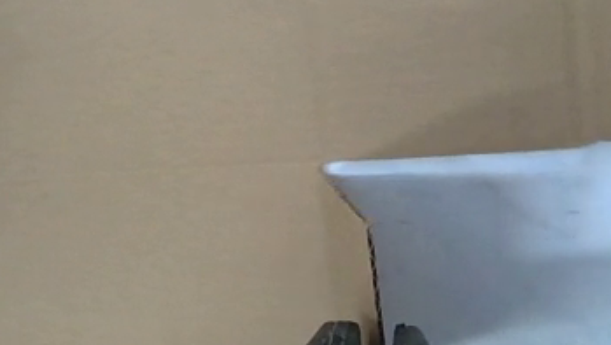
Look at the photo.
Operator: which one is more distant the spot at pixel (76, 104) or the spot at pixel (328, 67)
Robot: The spot at pixel (76, 104).
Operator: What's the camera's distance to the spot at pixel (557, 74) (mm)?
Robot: About 159 mm.
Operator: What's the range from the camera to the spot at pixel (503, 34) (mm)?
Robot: About 163 mm.
